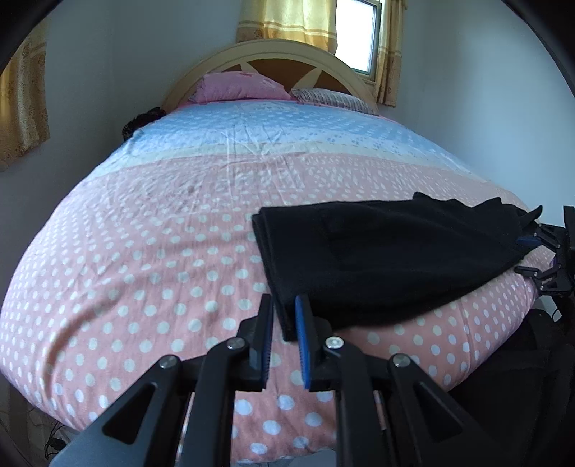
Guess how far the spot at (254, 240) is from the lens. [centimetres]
Approx. 20.6 cm.
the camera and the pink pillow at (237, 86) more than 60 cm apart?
Yes.
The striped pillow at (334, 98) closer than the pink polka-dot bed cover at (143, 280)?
No.
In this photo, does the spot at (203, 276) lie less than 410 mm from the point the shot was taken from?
Yes.
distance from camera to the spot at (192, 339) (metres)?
Approx. 0.127 m.
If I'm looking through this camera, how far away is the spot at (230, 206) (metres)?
Approx. 0.245 m.
